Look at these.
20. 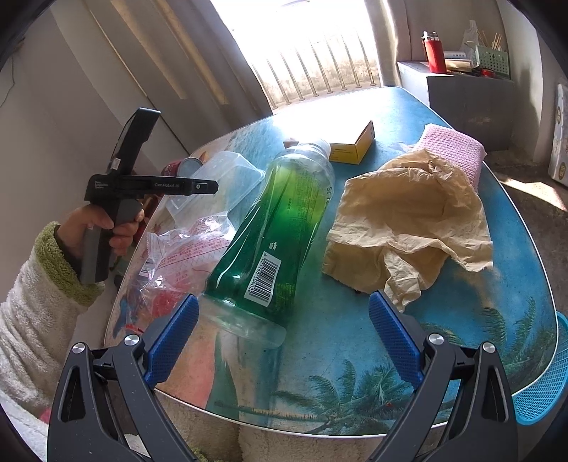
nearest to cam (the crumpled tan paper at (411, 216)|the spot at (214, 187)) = crumpled tan paper at (411, 216)
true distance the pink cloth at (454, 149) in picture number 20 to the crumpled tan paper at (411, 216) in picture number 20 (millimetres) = 101
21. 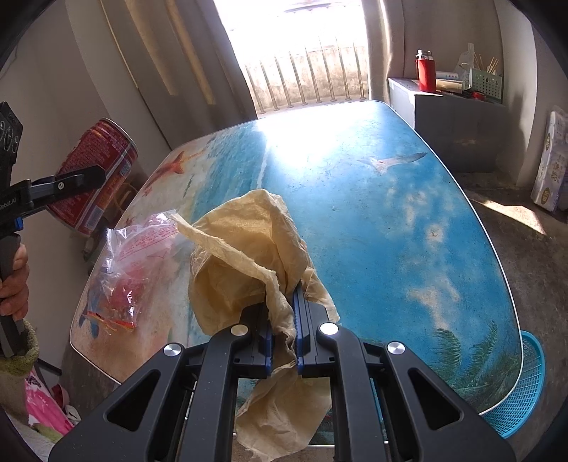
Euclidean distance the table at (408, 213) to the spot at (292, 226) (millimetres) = 151
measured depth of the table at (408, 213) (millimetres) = 195
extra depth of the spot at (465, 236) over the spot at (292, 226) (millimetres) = 48
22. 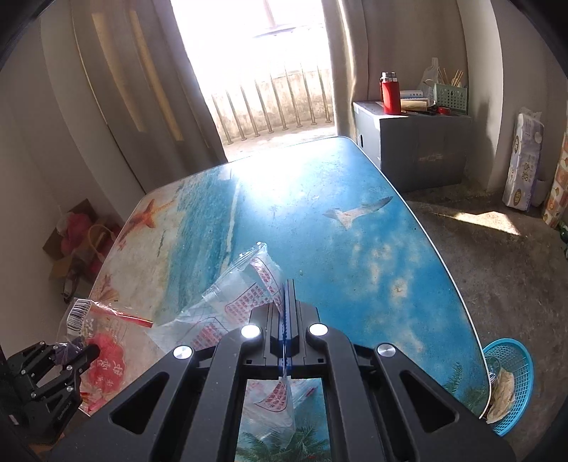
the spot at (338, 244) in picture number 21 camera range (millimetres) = 197
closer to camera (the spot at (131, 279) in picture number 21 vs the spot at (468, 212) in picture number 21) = spot at (468, 212) in picture number 21
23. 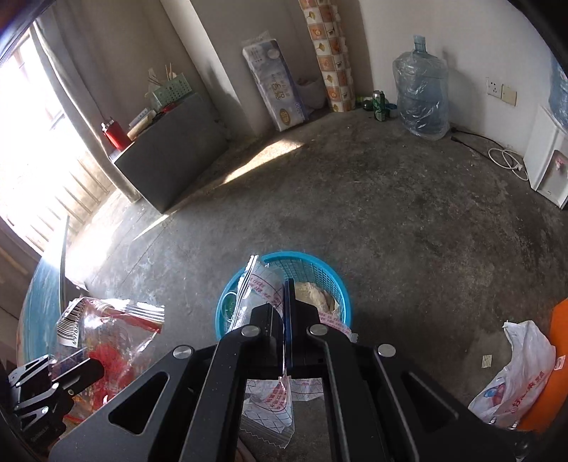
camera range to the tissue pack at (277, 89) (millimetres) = 938
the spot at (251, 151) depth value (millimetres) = 1097
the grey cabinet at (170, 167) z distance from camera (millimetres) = 981
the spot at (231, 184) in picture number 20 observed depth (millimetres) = 346
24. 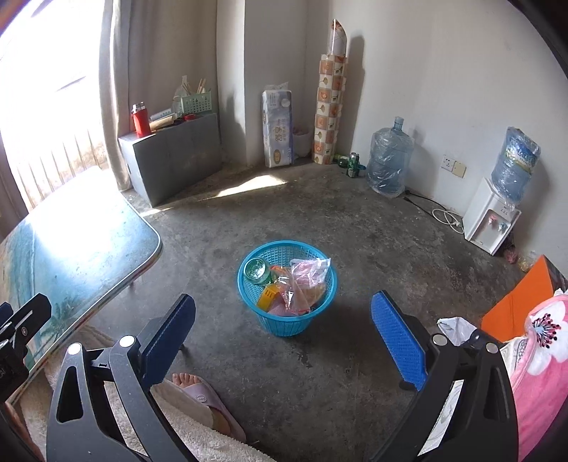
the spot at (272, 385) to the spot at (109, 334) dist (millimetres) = 627
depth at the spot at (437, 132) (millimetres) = 1004
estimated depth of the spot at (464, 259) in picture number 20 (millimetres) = 120
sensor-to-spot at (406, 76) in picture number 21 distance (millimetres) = 766
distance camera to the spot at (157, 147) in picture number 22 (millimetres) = 1018
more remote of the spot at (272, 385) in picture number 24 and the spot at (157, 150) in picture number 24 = spot at (157, 150) in picture number 24
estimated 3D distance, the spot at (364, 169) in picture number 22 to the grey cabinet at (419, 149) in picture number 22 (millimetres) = 705
